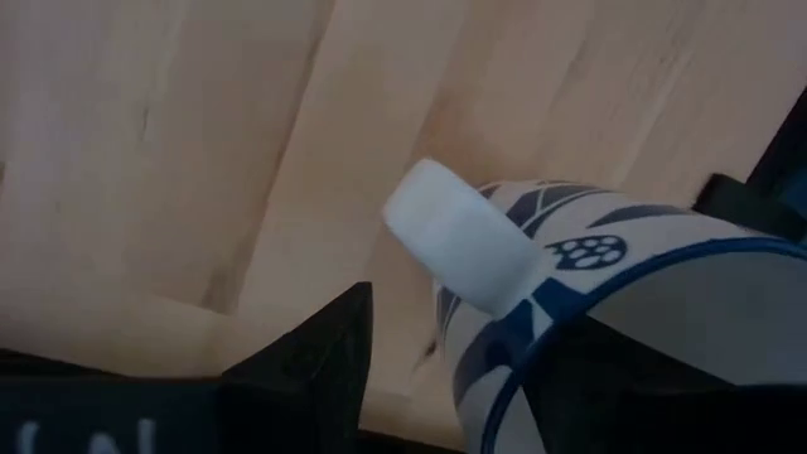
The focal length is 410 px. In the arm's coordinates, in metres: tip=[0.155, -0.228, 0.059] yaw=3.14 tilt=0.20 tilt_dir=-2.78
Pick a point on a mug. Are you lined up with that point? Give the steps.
Mug: pixel (578, 270)
Spot straight below the gripper: (444, 302)
Error right in the picture ≈ 0.019 m
Error up in the picture ≈ 0.018 m
Picture right, in the arm's axes = (cos(yaw), sin(yaw)) = (cos(3.14), sin(3.14)) = (-1.000, 0.002)
Picture up, in the arm's axes = (-sin(yaw), cos(yaw)) = (-0.002, -1.000)
Move = error right · picture right + error up · picture up = 0.019 · (-1.000, 0.002) + 0.018 · (-0.002, -1.000) = (-0.019, -0.018) m
New position = tip + move = (0.155, -0.228) + (-0.019, -0.018) = (0.136, -0.246) m
Length of the move = √((-0.019)² + (-0.018)²) = 0.026 m
Lined up (within 0.02 m)? 0.026 ≥ 0.02, so no
